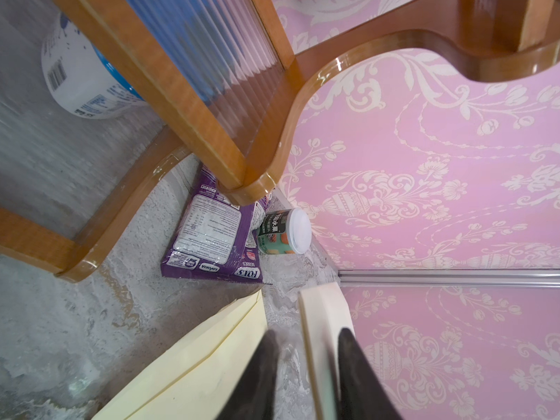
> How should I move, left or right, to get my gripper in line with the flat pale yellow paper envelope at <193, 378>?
My answer: left.
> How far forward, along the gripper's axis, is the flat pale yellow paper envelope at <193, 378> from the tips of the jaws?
Roughly 0.085 metres.
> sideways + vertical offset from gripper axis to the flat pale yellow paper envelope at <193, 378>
Go 0.123 metres to the left and 0.180 metres down.
